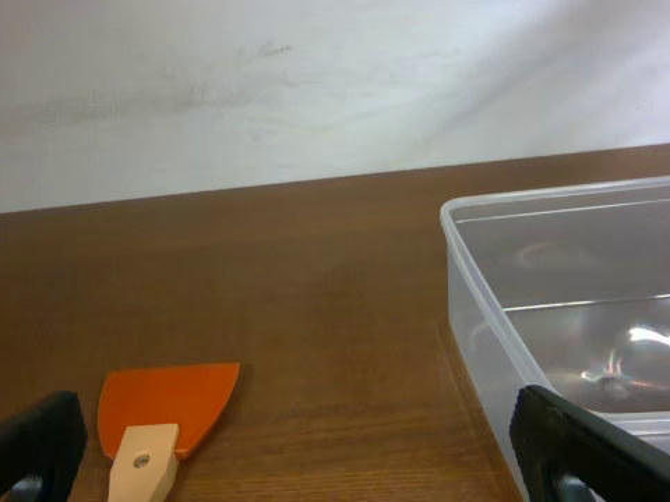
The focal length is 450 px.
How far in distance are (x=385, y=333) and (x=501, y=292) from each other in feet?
0.311

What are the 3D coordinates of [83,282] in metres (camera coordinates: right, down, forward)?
(-0.260, 0.032, 0.447)

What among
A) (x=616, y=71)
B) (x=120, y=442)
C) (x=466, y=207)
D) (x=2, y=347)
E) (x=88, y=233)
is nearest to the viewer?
(x=120, y=442)

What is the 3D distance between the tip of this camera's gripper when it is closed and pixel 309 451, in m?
0.197

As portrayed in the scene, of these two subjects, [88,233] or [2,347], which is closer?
[2,347]

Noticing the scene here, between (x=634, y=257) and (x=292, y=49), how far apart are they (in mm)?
409

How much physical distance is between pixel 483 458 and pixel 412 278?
0.591 ft

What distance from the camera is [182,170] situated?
0.599 meters

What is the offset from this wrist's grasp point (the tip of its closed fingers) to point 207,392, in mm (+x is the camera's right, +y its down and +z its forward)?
(-77, 61, 202)

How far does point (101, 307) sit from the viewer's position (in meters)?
0.407

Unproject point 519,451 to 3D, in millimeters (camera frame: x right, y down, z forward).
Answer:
(38, 41, 96)

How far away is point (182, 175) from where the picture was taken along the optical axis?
1.973ft

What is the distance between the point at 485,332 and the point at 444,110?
41.7cm

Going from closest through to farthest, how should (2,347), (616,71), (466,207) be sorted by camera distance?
1. (466,207)
2. (2,347)
3. (616,71)

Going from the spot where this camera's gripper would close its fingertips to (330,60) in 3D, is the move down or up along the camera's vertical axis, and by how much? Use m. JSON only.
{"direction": "up", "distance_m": 0.263}

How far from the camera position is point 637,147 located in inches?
24.86

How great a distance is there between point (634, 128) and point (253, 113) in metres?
0.496

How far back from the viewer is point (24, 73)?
1.713 feet

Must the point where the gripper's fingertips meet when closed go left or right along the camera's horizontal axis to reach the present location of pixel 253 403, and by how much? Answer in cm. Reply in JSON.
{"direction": "left", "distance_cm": 4.8}

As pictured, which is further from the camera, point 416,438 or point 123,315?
point 123,315

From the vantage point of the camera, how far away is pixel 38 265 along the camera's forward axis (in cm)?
48.1

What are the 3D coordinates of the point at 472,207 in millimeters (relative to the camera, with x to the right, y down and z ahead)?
(93, -30, 316)

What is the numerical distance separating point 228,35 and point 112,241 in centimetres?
27.8

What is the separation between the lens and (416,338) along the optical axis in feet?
1.149

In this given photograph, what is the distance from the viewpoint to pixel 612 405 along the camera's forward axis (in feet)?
0.945

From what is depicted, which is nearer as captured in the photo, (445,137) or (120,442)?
(120,442)

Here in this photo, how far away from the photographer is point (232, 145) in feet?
1.924
